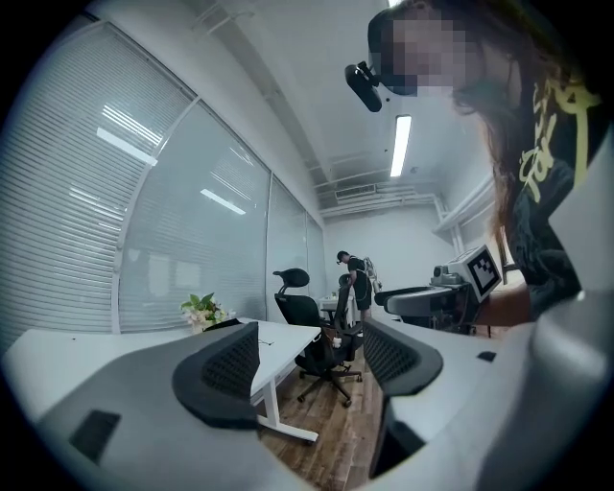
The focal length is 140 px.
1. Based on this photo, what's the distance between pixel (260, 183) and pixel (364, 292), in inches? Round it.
93 in
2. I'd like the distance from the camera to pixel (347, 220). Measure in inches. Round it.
145 in
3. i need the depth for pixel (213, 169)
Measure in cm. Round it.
89 cm
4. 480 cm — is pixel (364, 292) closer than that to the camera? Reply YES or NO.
YES
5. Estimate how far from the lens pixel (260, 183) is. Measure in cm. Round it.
145 cm
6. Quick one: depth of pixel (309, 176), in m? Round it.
3.13 m
